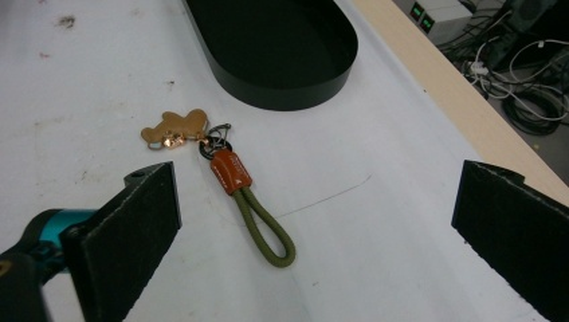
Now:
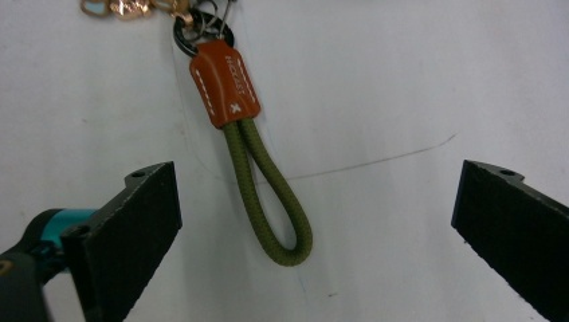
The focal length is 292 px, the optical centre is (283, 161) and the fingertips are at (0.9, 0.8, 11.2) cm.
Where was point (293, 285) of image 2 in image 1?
[289, 281]
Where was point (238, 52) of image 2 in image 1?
[235, 154]
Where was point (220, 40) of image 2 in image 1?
[224, 149]
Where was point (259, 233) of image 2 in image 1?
[262, 249]
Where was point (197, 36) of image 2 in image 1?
[212, 149]
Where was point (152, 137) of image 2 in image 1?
[192, 207]
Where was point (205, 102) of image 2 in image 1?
[221, 182]
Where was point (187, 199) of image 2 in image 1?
[215, 238]
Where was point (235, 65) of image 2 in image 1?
[234, 160]
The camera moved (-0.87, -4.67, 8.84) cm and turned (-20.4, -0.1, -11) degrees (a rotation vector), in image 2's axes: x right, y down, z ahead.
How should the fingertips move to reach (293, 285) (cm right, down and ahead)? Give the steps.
In image 1: (289, 281)
Lens distortion: small
Corrected for the turn = (289, 281) rotated by (20.4, 0.1, 11) degrees = (277, 171)
Parallax in y = 171 - 285 = -114 px
Pixels from centre = 171 - 161 = 10 px
Depth = (focal length * move down - pixels from centre * move ahead) / parallax = (292 * (-4.67) - 10 * 8.84) / (-114) = (-1363.64 - 88.4) / (-114) = -1452.04 / (-114) = 12.7 cm
Right of the camera = (x - centre x) * depth / focal length = (293 - 283) * 12.7 / 292 = 0.4 cm
Down from the camera = (y - centre y) * depth / focal length = (285 - 161) * 12.7 / 292 = 5.4 cm
From the fingertips = (right, down, depth) - fingertips = (0.4, 5.4, 12.7) - (0.9, 0.8, 11.2) = (-0.5, 4.6, 1.5) cm
Between the fingers? no
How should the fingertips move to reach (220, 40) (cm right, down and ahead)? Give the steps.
In image 1: (224, 149)
Lens distortion: small, but the parallax is too slight for a reliable depth
Depth ~ 12.7 cm
Right of the camera = (x - centre x) * depth / focal length = (220 - 283) * 12.7 / 292 = -2.7 cm
Down from the camera = (y - centre y) * depth / focal length = (40 - 161) * 12.7 / 292 = -5.3 cm
From the fingertips = (right, down, depth) - fingertips = (-2.7, -5.3, 12.7) - (0.9, 0.8, 11.2) = (-3.6, -6.1, 1.5) cm
Between the fingers? no
